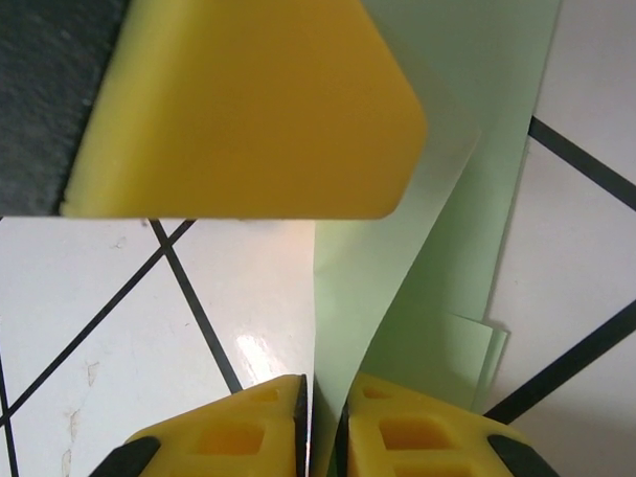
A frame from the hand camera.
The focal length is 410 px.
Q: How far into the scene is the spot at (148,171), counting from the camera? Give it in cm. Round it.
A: 3 cm
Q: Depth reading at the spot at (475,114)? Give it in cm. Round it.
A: 10 cm
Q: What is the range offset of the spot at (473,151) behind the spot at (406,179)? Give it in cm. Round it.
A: 4 cm
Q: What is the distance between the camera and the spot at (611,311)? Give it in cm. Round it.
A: 8 cm
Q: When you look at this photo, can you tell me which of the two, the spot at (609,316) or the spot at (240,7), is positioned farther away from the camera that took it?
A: The spot at (609,316)
